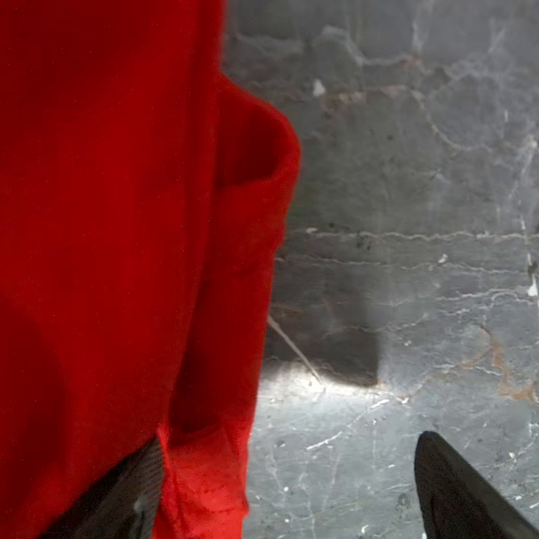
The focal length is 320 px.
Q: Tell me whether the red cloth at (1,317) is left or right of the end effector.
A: Looks like left.
